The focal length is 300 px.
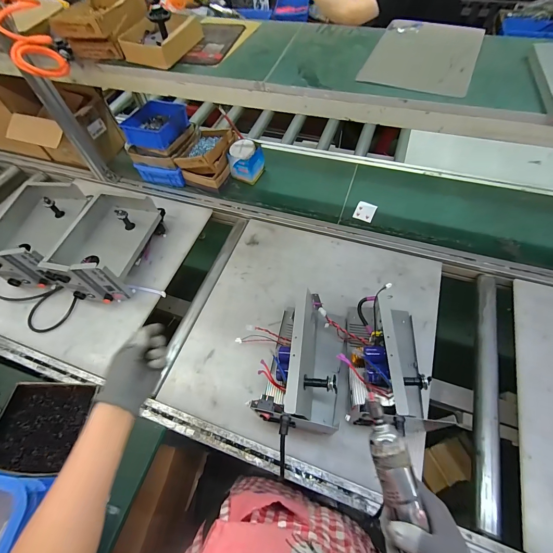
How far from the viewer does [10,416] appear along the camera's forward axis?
65.1cm

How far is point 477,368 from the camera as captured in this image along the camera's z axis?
72.6 cm

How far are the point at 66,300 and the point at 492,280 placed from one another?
1181mm

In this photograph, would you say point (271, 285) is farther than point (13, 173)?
No

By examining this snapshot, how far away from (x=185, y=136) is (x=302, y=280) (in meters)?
0.65

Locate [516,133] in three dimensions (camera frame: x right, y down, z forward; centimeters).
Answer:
(46.3, -27.5, 58.1)

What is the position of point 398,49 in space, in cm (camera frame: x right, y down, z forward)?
(26.7, -49.7, 66.0)

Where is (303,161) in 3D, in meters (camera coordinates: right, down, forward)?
(0.100, -0.421, 1.107)

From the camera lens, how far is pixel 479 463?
2.077 ft

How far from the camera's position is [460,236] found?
0.85m

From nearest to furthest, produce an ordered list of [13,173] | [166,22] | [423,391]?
[423,391], [166,22], [13,173]

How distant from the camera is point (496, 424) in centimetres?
64.8

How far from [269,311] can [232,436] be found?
305mm

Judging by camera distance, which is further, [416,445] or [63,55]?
[63,55]

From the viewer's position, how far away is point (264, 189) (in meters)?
1.04

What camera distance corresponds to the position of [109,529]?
0.56m

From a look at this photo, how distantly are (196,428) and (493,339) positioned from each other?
739 millimetres

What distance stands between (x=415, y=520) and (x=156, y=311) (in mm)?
941

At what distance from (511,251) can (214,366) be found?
34.07 inches

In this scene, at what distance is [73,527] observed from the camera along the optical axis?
0.35 m

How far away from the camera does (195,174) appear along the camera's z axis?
102.3cm

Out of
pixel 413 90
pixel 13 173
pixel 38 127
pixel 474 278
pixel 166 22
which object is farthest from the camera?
pixel 13 173

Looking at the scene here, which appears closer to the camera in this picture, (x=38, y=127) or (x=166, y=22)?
(x=166, y=22)
